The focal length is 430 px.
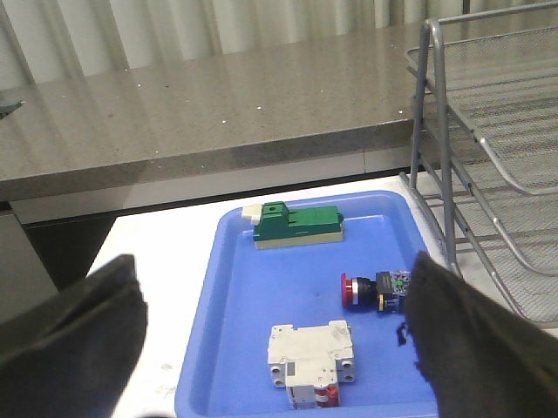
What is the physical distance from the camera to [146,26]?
1144mm

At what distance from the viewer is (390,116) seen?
65.7 centimetres

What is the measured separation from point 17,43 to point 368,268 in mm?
1189

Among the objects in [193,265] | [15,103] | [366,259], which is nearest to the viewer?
[366,259]

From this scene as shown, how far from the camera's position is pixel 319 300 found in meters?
0.481

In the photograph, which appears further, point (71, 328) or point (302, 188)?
point (302, 188)

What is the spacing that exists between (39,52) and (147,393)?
3.629ft

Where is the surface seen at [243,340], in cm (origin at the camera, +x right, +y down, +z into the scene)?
(-3.8, 15.8, 45.0)

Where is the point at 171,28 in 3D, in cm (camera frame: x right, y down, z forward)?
(-28.9, -43.1, 114.9)

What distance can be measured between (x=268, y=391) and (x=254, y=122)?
0.448 meters

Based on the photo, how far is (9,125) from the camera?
3.054 ft

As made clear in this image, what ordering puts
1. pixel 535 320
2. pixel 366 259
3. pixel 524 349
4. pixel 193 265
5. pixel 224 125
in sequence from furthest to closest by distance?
pixel 224 125 > pixel 193 265 > pixel 366 259 > pixel 535 320 > pixel 524 349

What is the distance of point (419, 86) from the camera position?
0.508 m

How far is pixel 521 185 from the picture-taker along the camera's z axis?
13.58 inches

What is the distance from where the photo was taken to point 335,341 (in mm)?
387

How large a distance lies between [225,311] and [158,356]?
3.29 inches

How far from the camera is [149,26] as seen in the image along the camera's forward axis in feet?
3.757

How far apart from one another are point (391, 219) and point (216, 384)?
303 millimetres

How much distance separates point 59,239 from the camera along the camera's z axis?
74.9 cm

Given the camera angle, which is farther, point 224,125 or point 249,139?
point 224,125

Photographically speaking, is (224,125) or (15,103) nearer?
(224,125)

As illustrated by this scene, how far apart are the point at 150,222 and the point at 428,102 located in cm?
44.8

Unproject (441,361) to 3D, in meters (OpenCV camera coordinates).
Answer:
(0.033, 0.035, 0.088)
